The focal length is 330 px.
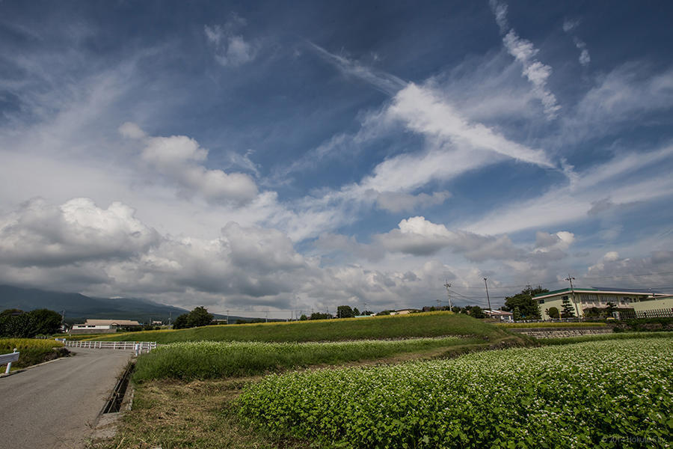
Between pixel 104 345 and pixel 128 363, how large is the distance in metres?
38.5

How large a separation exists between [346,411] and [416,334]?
118 ft

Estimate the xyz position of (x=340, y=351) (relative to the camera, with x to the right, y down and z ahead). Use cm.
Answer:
(27, 827, 2169)

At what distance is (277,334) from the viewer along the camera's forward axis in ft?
157

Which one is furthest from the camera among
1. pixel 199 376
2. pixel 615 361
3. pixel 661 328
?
pixel 661 328

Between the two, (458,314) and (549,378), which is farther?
(458,314)

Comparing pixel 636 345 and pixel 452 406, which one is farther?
pixel 636 345

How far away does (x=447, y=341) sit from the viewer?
30.1 metres

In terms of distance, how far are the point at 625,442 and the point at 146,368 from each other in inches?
627

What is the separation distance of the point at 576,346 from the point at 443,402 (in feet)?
64.4

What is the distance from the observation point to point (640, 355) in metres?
10.7

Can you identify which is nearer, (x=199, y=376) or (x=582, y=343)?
(x=199, y=376)

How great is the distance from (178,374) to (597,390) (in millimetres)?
15177

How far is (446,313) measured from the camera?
48562mm

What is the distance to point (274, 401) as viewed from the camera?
27.1 ft

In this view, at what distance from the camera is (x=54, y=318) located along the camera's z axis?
76.1 meters

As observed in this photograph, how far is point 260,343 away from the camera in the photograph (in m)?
29.4

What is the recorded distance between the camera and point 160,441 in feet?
22.3

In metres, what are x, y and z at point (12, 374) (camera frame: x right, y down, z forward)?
(-17.85, 8.26, 18.30)

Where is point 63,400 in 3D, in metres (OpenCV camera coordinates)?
(-9.11, 5.89, 11.11)

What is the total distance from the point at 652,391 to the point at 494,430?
9.37 feet

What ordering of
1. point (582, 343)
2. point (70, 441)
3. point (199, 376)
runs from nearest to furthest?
point (70, 441)
point (199, 376)
point (582, 343)

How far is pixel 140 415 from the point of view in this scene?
885cm
